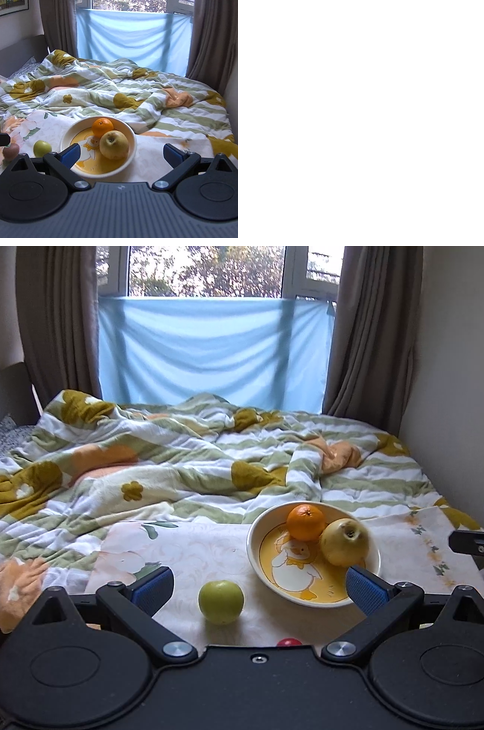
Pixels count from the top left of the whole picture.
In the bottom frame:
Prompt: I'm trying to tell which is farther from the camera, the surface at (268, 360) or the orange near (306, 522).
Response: surface at (268, 360)

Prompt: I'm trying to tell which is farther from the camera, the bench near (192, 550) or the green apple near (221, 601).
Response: bench

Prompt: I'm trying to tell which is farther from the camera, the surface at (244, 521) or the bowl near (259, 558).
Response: surface at (244, 521)

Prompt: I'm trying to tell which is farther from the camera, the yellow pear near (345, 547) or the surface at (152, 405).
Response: surface at (152, 405)

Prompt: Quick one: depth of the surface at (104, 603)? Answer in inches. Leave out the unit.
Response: 3.1

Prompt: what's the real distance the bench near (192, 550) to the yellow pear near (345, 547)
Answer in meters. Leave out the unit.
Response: 0.218

